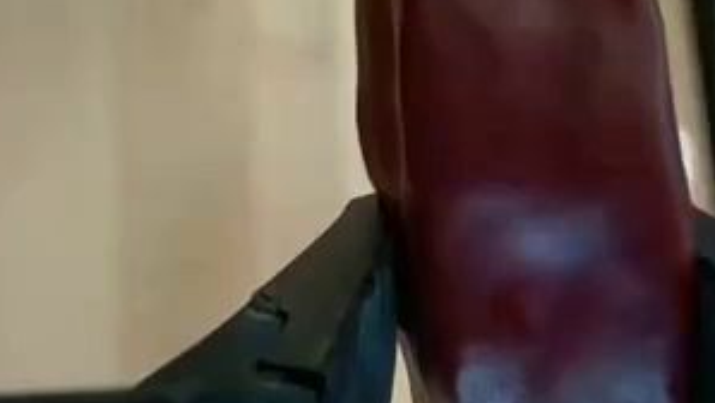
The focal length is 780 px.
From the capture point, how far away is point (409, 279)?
0.310 feet

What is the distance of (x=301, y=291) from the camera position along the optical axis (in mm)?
81

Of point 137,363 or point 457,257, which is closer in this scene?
point 457,257

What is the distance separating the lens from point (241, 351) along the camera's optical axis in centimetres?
7.0

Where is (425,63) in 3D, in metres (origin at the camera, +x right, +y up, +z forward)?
(0.008, 0.016, 0.087)

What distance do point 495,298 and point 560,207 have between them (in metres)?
0.013

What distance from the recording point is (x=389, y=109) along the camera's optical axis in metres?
0.092

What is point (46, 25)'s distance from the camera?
0.956 ft

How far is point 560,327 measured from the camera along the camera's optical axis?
0.088 meters

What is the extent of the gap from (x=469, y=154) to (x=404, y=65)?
1.3cm

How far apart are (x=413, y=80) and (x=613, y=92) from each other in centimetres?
2.2

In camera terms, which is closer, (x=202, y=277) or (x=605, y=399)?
(x=605, y=399)

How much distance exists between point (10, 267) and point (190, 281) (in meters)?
0.060

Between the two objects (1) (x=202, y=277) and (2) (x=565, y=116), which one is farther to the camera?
(1) (x=202, y=277)

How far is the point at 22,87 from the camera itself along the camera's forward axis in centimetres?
29.0

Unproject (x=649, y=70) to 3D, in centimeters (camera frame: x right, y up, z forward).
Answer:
(3.3, 1.4, 8.4)

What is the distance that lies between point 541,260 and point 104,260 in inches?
9.09

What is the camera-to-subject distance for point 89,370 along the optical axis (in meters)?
0.289

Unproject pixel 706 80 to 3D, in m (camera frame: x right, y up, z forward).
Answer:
(0.154, 0.053, 0.328)

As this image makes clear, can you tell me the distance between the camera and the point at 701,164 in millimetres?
328

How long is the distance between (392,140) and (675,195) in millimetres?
33
